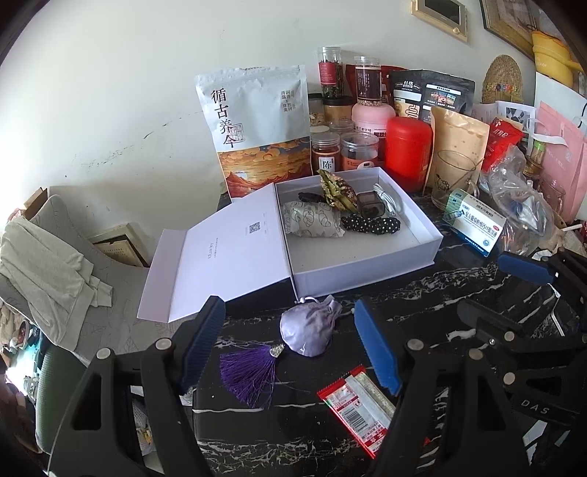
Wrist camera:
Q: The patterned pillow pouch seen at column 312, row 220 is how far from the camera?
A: Close to 362 mm.
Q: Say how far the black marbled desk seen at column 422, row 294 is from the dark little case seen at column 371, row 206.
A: My estimate is 179 mm.
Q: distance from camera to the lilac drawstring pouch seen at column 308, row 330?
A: It's roughly 236 mm from the lens.
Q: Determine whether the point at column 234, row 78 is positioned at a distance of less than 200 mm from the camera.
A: nope
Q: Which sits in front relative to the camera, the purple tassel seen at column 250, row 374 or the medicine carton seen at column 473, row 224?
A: Pretty sure it's the purple tassel.
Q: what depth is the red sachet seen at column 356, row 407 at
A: 181 mm.
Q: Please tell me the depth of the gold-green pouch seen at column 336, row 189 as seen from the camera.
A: Estimated at 384 mm.
